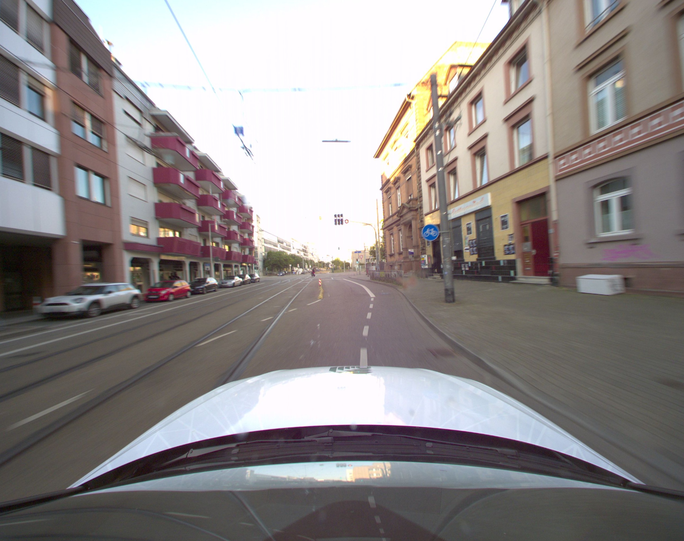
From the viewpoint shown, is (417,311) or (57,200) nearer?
(417,311)

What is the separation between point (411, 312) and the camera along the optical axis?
344 inches

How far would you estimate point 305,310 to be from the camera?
963 centimetres

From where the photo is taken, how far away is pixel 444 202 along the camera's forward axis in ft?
30.2

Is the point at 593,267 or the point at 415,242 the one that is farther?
the point at 415,242

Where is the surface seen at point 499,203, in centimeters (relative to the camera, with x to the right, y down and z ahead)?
(754, -321, 1261)

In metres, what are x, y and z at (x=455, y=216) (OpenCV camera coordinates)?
(6.80, -3.24, 15.95)

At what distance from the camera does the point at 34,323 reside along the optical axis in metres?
10.8

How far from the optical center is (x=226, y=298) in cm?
1785

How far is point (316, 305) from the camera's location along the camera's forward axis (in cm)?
1100

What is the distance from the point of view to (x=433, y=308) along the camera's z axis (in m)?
8.36

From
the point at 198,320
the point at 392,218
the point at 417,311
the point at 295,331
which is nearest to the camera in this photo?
the point at 295,331

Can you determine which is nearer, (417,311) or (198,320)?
(417,311)

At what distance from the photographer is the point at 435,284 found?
15588mm

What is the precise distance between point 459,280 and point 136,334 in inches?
625

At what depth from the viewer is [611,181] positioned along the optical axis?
813 centimetres

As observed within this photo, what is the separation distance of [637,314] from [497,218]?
811 cm

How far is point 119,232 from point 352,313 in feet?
56.6

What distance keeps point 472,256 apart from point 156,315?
1654 centimetres

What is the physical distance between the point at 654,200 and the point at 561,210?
2602 mm

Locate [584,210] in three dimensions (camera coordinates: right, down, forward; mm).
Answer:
(8159, -1989, 8789)

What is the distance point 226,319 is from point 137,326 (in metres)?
2.90

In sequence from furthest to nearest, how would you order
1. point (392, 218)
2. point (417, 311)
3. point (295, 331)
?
point (392, 218), point (417, 311), point (295, 331)
